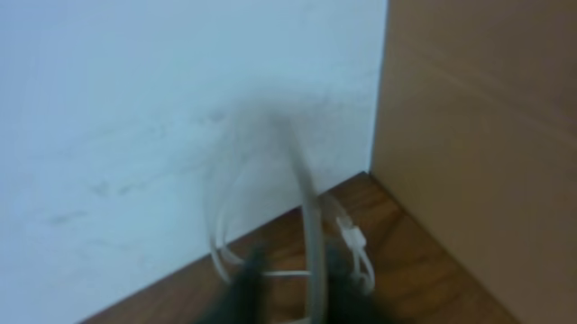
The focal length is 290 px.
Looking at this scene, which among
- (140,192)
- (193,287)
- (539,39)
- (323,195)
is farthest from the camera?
(323,195)

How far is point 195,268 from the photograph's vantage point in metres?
0.309

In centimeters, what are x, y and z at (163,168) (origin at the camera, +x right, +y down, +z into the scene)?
(-9.4, 0.6, 22.4)

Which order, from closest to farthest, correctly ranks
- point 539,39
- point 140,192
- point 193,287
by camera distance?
1. point 539,39
2. point 140,192
3. point 193,287

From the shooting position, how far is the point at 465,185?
0.230 meters

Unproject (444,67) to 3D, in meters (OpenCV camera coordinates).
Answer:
(0.108, -0.064, 0.199)

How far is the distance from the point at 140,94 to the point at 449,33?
7.81 inches

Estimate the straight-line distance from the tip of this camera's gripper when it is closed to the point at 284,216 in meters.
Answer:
0.245

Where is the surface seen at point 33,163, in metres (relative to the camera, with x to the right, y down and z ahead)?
(-0.151, 0.002, 0.174)

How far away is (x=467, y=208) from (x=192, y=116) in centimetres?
22.9

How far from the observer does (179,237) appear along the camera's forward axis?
28.3cm

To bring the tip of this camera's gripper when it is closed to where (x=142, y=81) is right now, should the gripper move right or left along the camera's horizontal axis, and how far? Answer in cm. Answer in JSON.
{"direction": "left", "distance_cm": 8.6}

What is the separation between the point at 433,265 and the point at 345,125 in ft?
0.524

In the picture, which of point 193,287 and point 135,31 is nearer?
point 135,31

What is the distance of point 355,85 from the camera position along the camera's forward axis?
27.0cm

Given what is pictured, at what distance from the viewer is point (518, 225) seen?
7.96 inches

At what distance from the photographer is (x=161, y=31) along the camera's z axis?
0.164 m

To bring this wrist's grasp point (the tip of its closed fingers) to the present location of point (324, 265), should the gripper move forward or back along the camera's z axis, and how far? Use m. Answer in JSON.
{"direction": "back", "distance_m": 0.018}

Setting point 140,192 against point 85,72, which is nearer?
point 85,72

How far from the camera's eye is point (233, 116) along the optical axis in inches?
8.85

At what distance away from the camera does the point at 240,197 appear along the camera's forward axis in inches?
11.47

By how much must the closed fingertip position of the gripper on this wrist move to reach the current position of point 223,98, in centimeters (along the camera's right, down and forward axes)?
(-4.5, -8.0, 11.6)

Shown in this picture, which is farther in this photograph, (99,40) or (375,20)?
(375,20)

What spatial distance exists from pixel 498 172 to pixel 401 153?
0.317 feet

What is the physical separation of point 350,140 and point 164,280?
0.246m

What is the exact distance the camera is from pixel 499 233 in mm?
221

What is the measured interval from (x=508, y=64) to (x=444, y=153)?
0.291 feet
